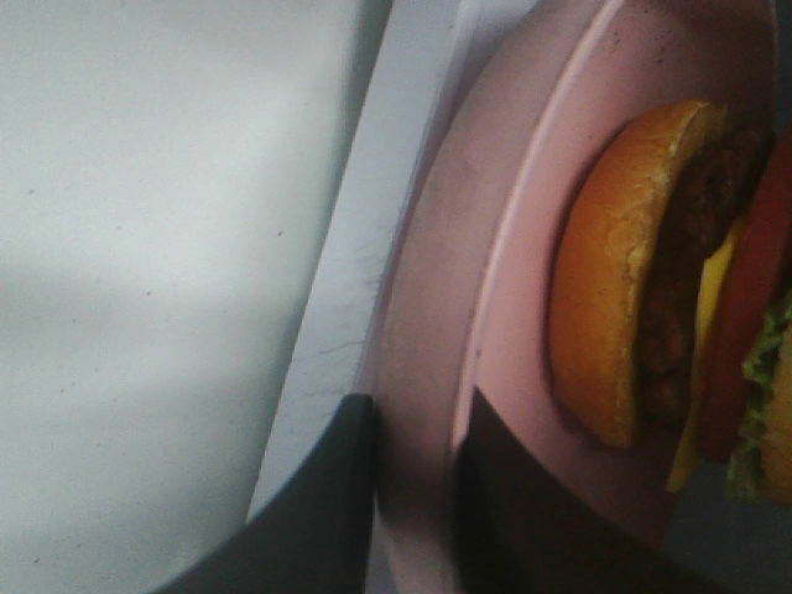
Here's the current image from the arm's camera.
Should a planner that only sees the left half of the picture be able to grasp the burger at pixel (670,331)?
no

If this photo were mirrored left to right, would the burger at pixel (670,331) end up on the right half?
no

